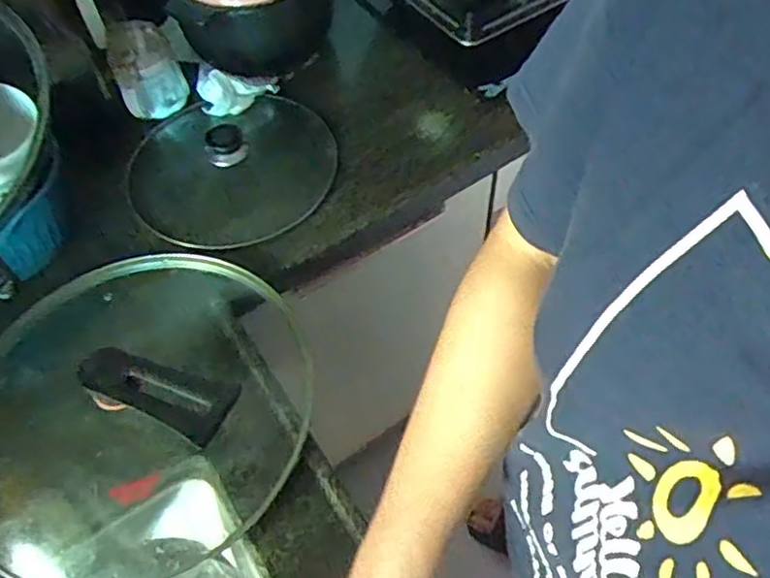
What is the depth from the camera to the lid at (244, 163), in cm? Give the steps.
Edges: (125, 172), (337, 172)
Real span parallel to the image plane ≈ 26.3 cm
Apparent span = 337 − 125 = 212 px
Focal length ≈ 660 px
Distance from the camera = focal length × real span / apparent span = 660 × 26.3 / 212 = 81.9 cm
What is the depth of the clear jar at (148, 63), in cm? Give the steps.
Edges: (126, 21), (166, 118)
Real span parallel to the image plane ≈ 13.7 cm
Apparent span = √((166 − 126)² + (118 − 21)²) = 105 px
Distance from the camera = focal length × real span / apparent span = 660 × 13.7 / 105 = 86.1 cm
